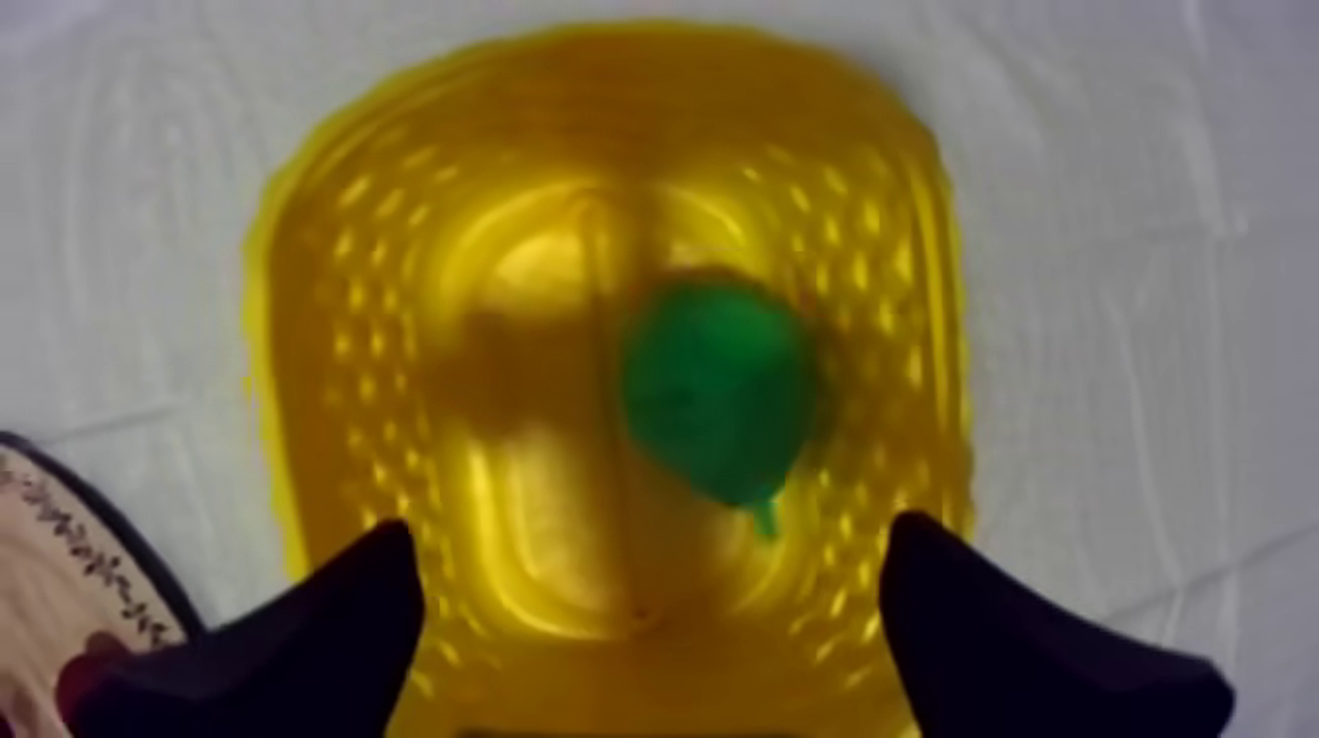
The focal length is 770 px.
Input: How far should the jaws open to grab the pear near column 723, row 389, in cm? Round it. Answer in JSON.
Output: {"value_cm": 7}
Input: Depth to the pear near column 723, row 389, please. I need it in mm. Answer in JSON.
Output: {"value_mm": 256}
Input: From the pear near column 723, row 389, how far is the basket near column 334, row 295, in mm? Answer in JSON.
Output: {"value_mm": 128}
